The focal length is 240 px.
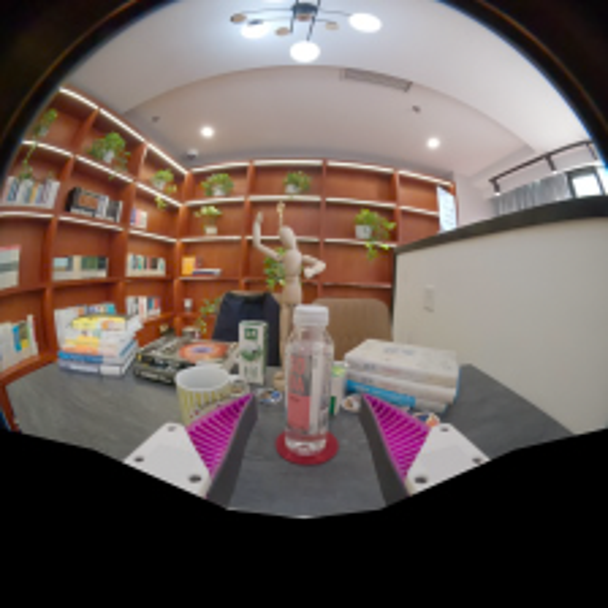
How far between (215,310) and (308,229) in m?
1.338

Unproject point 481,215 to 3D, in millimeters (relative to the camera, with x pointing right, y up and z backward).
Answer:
(2445, 1205, -2420)

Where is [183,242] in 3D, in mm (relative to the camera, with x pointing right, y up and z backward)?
(-1405, 687, -2410)

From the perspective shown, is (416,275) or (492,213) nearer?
(416,275)

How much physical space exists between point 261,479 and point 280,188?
265.1cm

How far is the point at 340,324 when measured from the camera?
3.464 feet

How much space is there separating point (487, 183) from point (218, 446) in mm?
3629

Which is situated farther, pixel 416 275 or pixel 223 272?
pixel 223 272

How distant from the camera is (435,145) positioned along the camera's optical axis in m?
1.832

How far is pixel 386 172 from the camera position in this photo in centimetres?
229.5

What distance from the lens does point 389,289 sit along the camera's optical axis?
2.479 m

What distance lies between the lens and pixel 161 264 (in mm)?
2210

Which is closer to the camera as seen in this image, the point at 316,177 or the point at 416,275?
the point at 416,275

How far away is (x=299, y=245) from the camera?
2.431 metres

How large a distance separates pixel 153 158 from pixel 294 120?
1482 millimetres

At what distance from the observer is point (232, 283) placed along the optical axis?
2.539 meters

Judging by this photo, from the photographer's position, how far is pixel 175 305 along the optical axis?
7.979ft

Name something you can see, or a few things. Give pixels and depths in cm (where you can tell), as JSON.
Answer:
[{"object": "clear plastic water bottle", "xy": [308, 375]}, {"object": "red coaster", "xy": [310, 460], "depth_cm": 25.3}, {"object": "yellowish cup", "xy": [207, 386]}, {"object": "shelves", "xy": [164, 218], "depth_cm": 221.5}, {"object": "grey desk", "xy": [109, 408]}]
